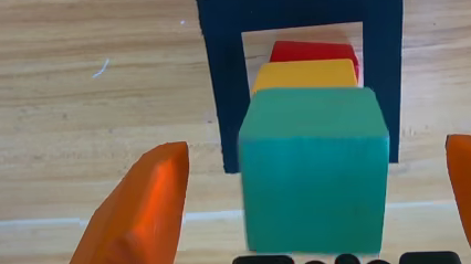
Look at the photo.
Would it be accurate to say the green cube at pixel column 312, row 144 is farther from the camera than the yellow cube at pixel column 334, row 72? -> No
Adding atmospheric haze in post, where far objects fade toward gray, which of the yellow cube at pixel column 334, row 72 or the green cube at pixel column 312, row 144 would keep more of its original color? -> The green cube
